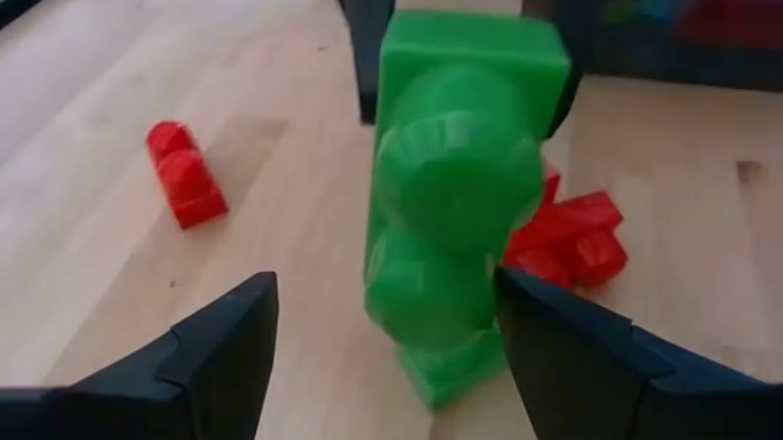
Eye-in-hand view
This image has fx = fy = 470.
The physical length of the red block seen at x=189, y=184 comes to roughly 2.7 inches.
Measured across, the red block seen at x=189, y=184 comes to 1.1 inches.
Going straight from the green one-stud block seen at x=472, y=74 to the red block seen at x=189, y=184 covers 8.7 inches.
Comparing the red block seen at x=189, y=184 and the green one-stud block seen at x=472, y=74, the smaller distance from the camera belongs to the green one-stud block.
